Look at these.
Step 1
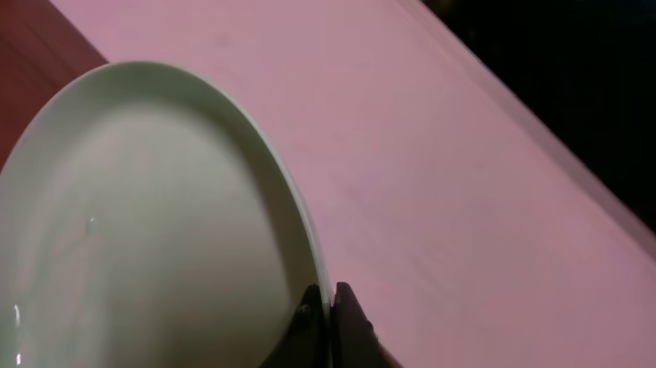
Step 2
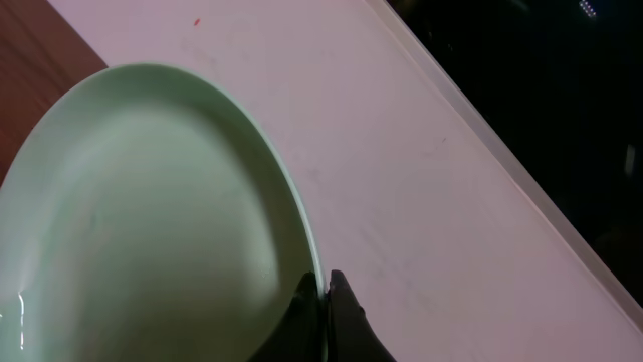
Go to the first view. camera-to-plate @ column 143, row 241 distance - 5.5 inches
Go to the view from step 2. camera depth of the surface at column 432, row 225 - 18.5 inches
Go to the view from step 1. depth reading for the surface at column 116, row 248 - 5.7 inches
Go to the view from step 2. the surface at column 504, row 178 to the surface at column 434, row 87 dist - 6.1 inches
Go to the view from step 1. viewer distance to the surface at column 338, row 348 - 2.5 inches
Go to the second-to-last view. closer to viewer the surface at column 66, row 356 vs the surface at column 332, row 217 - the surface at column 66, row 356
